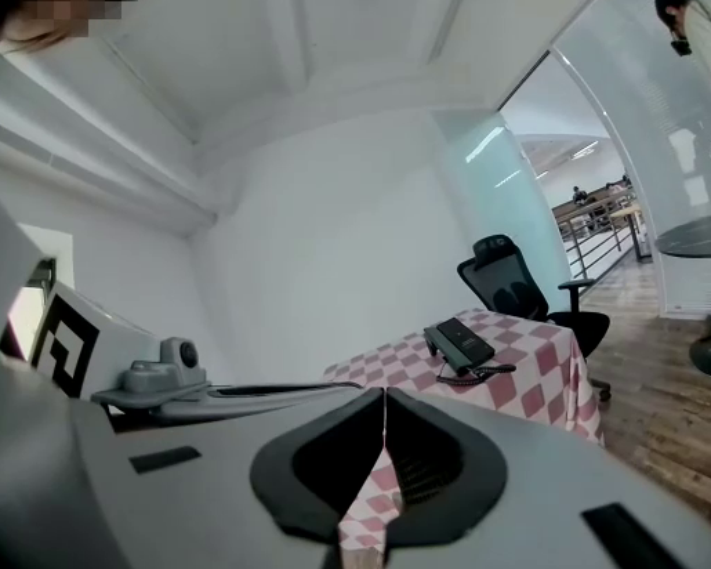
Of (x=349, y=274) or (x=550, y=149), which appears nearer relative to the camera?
(x=349, y=274)

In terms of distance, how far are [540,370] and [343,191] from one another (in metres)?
1.610

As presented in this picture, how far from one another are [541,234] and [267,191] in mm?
2489

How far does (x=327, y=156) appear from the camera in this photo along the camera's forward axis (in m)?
1.566

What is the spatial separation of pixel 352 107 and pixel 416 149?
2.429 feet

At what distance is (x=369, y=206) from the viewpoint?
1.550 metres

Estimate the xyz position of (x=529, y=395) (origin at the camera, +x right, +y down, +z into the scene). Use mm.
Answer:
(417, 280, 371)

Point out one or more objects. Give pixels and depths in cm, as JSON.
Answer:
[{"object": "telephone", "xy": [461, 345], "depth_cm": 50.3}, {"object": "cloth", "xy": [521, 379], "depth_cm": 37.3}]

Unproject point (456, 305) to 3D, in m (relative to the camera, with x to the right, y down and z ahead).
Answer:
(0.789, 0.172, 1.515)

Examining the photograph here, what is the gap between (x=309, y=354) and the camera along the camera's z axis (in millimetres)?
1513

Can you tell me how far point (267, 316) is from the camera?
1524mm

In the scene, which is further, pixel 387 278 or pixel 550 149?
pixel 550 149

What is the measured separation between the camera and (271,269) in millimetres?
1534

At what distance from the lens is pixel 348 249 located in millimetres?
1539

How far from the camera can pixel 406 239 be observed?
154.2cm

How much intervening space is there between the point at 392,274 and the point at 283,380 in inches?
45.76

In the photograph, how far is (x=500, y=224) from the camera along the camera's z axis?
1514 mm

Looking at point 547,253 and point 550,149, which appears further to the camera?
point 550,149
